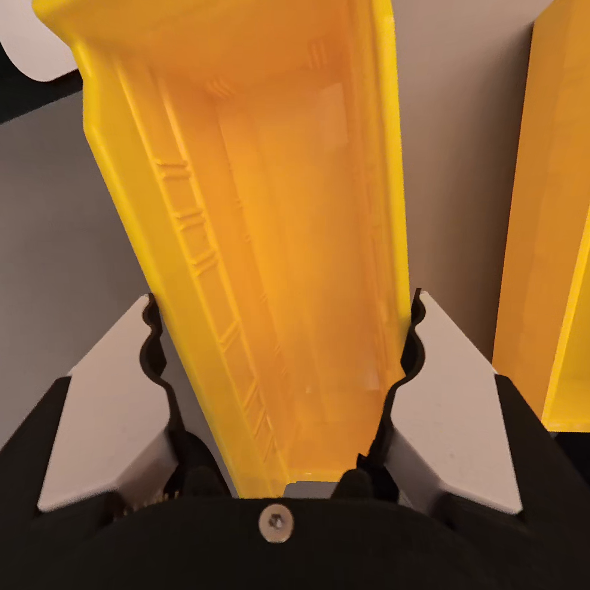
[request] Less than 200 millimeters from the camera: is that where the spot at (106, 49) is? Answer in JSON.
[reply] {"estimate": true}
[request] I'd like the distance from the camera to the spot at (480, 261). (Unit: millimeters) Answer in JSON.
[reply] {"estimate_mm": 250}
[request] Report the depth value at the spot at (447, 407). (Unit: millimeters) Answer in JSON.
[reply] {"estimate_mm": 74}
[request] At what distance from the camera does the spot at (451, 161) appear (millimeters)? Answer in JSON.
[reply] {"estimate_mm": 229}
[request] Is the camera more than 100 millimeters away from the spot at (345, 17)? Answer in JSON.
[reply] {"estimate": true}
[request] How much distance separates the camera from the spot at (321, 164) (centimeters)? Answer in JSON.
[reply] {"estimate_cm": 19.7}
